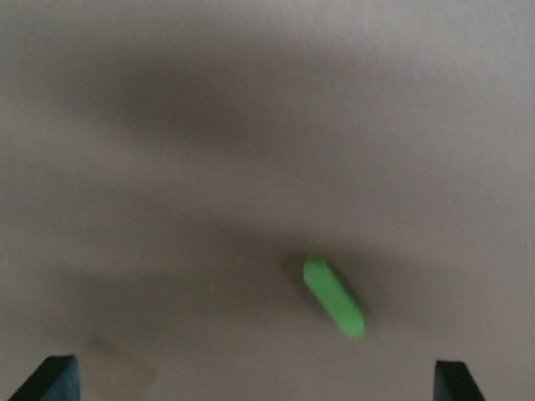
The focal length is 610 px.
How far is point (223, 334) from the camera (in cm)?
23.0
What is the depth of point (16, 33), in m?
0.206
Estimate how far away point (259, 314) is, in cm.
22.9
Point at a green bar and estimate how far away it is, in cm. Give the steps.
Position in the image: (323, 280)
Opposite edges: (306, 258), (363, 334)
Size in the image = sqrt((363 - 306)^2 + (334 - 258)^2) = 95 px
True size: about 3.6 cm
Distance from the camera = focal length * true size / size in the image = 610 * 3.6 / 95 = 23.1 cm
